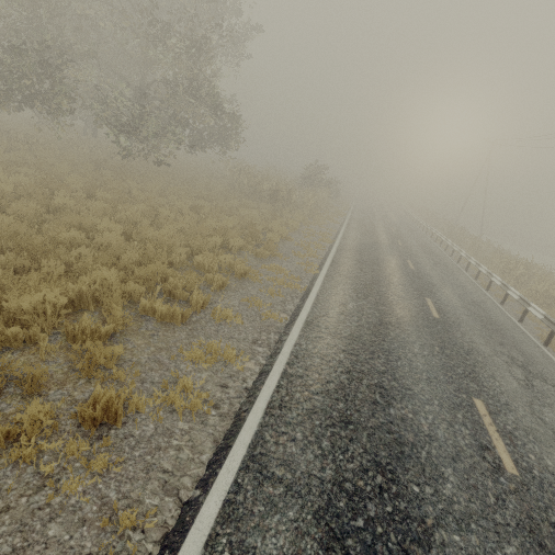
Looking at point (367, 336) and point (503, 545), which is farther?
point (367, 336)

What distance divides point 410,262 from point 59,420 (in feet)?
52.6

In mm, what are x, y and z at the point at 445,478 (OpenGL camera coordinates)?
(2159, -2568, -4570)

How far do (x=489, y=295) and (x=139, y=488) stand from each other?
16.6m

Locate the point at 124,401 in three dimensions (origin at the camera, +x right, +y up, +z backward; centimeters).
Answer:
(-198, -160, -460)

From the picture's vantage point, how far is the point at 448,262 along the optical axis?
822 inches

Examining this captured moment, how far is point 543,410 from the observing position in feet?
23.0

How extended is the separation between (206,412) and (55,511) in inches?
73.8

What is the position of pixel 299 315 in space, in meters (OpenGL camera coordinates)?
(0.53, -0.87, -8.20)

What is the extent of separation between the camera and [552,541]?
4121 millimetres

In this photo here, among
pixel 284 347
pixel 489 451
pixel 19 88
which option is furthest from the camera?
pixel 19 88

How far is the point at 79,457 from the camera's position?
3756mm

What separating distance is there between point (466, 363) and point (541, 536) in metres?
4.20

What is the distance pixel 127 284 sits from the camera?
6848 mm

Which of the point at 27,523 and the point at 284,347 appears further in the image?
the point at 284,347

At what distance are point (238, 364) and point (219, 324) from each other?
1475mm

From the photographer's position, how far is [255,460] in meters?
4.14

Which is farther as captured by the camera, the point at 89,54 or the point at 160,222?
the point at 89,54

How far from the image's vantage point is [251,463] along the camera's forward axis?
4.08 m

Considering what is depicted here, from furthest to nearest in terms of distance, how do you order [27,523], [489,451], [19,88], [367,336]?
[19,88] > [367,336] > [489,451] > [27,523]

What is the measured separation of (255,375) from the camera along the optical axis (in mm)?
5824

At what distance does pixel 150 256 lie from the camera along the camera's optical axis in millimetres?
8554
